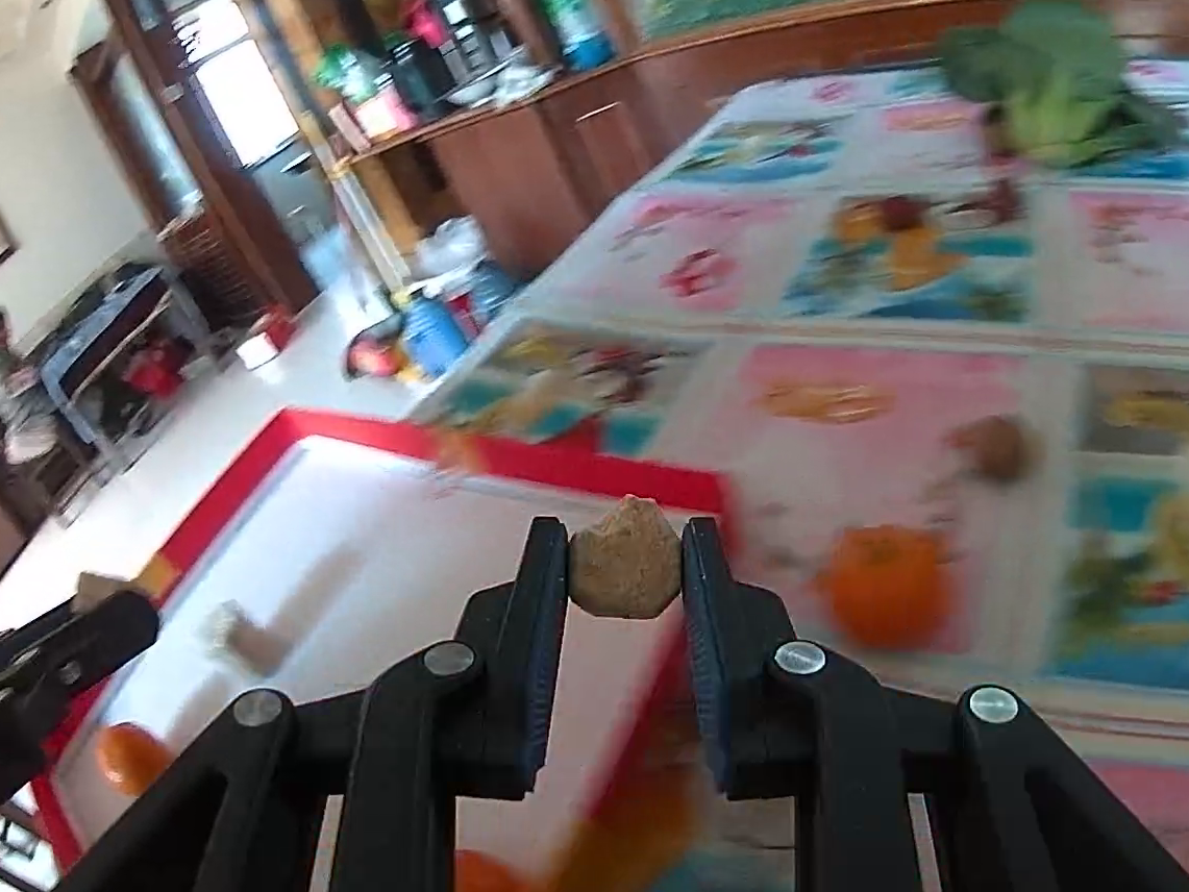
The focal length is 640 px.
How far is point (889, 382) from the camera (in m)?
0.235
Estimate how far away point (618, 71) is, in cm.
132.6
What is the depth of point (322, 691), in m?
0.195
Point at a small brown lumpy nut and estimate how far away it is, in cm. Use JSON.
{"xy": [624, 570], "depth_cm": 11.3}
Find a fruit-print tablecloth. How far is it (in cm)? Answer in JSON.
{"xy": [1152, 248], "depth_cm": 22.3}
